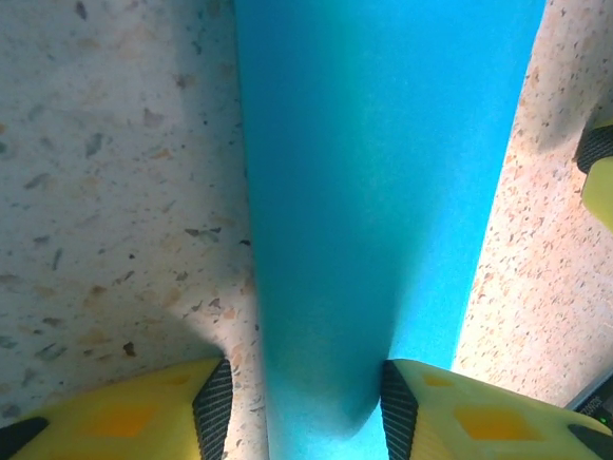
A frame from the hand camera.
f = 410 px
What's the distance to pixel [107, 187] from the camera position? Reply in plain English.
Its depth is about 2.4 in.

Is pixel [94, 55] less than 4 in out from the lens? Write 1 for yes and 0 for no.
1

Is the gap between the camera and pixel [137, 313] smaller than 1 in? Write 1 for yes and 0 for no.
0

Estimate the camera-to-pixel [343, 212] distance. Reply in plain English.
About 2.9 in.

